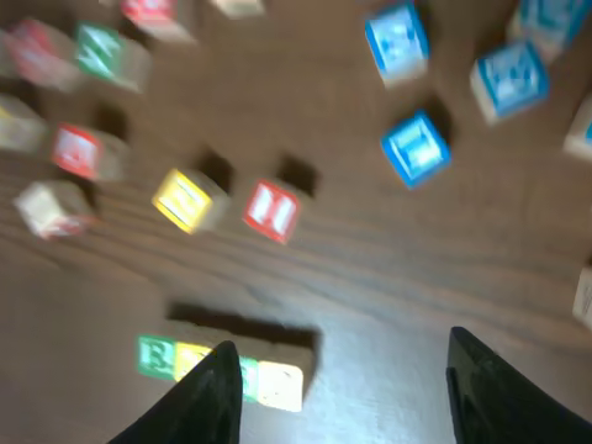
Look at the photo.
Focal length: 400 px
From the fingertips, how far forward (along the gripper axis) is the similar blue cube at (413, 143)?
0.16 m
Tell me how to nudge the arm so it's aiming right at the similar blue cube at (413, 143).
0.05 m to the right and 0.02 m up
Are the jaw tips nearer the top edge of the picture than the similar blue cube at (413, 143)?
no
